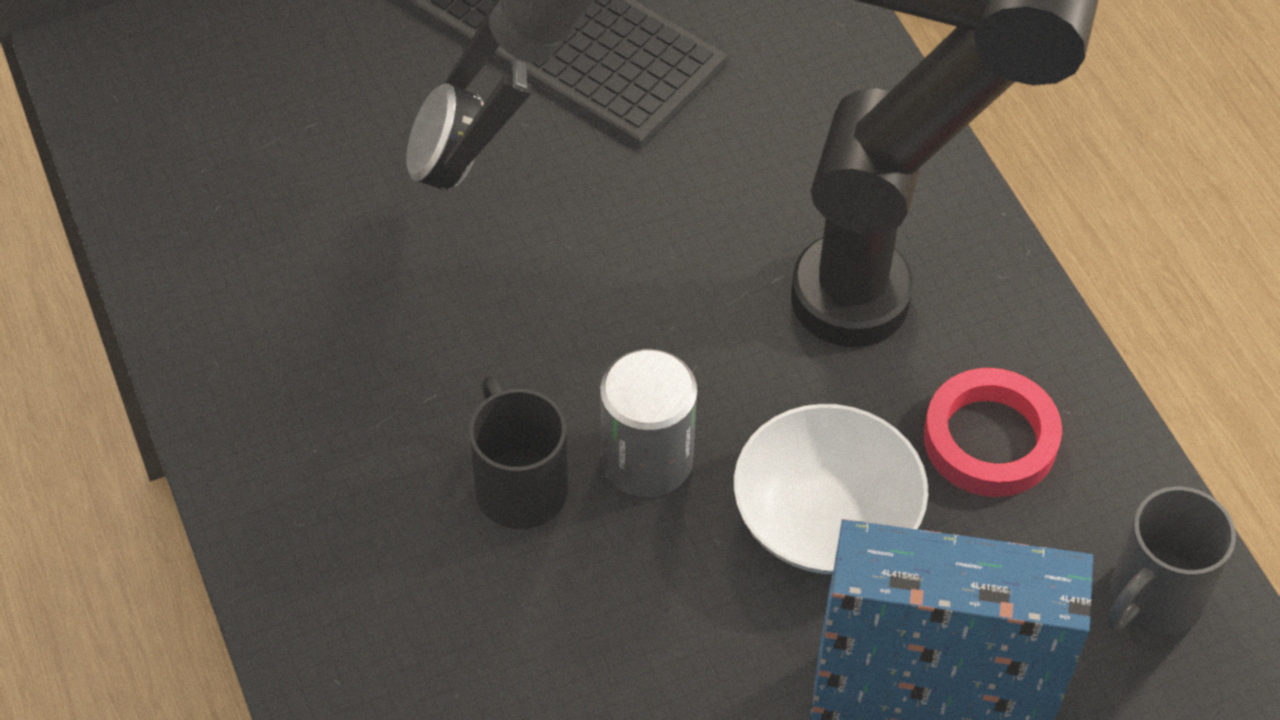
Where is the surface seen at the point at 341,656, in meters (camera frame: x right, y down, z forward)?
(-0.228, 0.226, 1.682)

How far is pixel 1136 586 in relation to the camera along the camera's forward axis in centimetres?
162.6

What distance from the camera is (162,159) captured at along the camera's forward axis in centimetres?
195.3

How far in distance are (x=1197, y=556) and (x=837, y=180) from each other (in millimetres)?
405

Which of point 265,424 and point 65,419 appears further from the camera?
point 65,419

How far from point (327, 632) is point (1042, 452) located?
22.93 inches

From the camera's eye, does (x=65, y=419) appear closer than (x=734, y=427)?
No

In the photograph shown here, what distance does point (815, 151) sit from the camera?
1.965 metres

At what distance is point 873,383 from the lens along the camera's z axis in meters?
1.826

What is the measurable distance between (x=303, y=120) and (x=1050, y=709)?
860 mm

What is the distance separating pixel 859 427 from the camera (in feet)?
5.799

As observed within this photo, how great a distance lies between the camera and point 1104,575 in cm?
172.7

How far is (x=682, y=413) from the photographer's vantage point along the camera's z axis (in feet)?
5.510

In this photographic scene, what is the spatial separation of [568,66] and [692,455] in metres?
0.433

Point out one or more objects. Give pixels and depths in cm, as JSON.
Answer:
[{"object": "can", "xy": [647, 423], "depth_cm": 167.3}]

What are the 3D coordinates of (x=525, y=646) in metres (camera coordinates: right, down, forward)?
(-0.088, 0.220, 1.688)

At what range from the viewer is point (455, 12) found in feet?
6.667

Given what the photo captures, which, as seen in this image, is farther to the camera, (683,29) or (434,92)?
(683,29)
